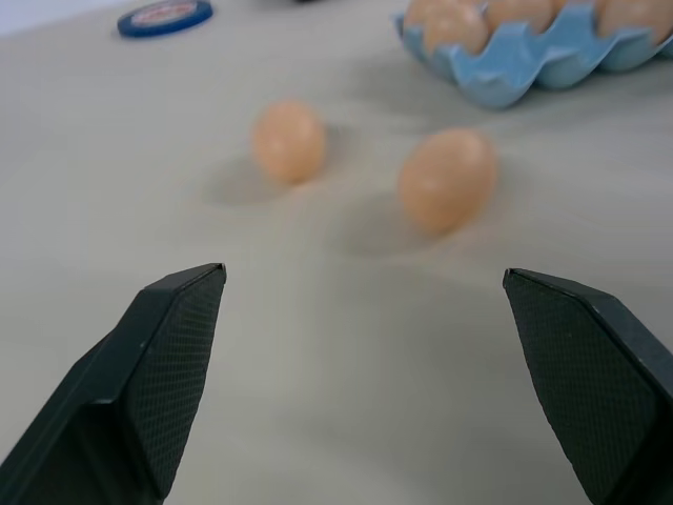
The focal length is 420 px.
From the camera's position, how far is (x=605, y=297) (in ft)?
0.25

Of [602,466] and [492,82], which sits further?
[492,82]

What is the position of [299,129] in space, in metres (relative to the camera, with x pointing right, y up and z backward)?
(-0.019, 0.063, -0.211)

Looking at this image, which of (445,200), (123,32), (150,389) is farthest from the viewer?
(123,32)

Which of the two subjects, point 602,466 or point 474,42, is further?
point 474,42

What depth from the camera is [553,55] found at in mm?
236

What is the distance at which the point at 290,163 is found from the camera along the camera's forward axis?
0.21 metres

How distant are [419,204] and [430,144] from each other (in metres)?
0.03

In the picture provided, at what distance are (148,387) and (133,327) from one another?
0.01m

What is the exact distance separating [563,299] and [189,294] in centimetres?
7.1

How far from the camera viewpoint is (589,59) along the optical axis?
9.38 inches

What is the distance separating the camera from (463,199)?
17.6cm

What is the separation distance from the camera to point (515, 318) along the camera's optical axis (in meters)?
0.10

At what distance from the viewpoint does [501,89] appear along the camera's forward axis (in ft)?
0.79

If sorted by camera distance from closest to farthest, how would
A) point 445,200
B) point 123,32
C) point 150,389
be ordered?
point 150,389 < point 445,200 < point 123,32

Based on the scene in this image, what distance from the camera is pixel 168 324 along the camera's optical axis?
69 mm

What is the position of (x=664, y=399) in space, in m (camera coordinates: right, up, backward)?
(0.046, -0.020, -0.057)

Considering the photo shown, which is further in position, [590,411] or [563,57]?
[563,57]

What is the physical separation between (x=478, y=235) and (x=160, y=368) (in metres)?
0.15

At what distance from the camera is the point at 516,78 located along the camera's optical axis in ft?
0.80

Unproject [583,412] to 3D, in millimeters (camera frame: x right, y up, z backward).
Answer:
(43, -28, -71)

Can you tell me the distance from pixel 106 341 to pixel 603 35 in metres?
0.32
